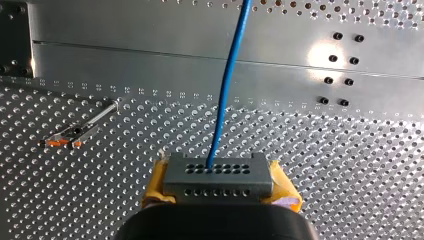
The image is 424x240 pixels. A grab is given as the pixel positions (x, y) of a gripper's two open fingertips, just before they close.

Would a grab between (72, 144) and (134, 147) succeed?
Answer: No

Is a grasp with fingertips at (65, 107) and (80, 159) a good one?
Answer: Yes

